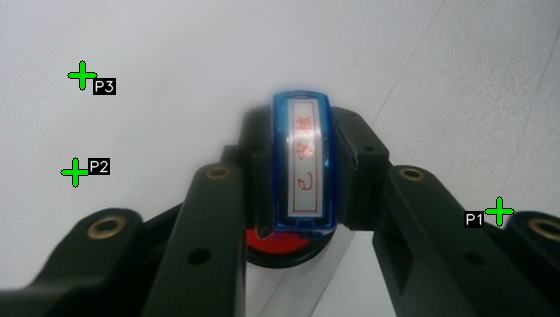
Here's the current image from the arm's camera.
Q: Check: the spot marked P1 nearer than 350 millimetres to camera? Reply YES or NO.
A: YES
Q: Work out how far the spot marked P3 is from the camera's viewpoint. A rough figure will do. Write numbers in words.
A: one hundred eighty-five millimetres
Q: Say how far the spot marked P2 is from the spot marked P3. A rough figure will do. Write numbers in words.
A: sixty-six millimetres
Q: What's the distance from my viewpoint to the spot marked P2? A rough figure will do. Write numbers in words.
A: one hundred sixty-two millimetres
